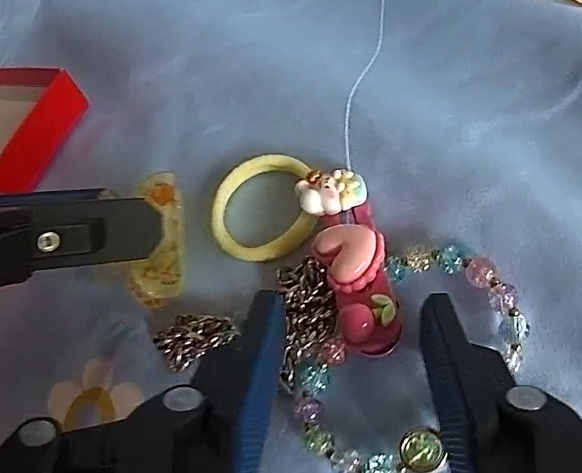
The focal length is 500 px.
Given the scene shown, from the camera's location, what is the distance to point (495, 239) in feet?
0.419

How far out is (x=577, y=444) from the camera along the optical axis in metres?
0.064

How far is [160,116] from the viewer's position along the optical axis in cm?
21.6

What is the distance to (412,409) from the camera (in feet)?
0.392

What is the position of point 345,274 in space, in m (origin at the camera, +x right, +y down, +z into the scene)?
(0.014, 0.010, 0.129)

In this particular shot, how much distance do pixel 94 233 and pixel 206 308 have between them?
45 mm

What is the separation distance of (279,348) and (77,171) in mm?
163

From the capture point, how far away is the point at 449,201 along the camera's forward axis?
0.454 feet

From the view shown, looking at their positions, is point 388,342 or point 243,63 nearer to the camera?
point 388,342

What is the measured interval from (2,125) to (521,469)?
12.95 inches

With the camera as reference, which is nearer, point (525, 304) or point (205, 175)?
point (525, 304)

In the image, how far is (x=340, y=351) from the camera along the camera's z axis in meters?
0.135

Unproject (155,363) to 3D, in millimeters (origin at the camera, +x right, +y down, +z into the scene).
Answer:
(-45, 43, 159)

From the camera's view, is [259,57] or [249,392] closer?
[249,392]

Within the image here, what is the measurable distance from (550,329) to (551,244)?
0.023m

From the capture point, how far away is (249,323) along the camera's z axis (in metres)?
0.110

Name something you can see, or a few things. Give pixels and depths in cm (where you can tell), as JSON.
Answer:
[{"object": "silver chain", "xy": [193, 334]}, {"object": "pink figure clip", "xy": [359, 278], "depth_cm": 12.8}, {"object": "pastel bead bracelet", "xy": [500, 294]}]

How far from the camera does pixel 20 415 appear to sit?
0.163m
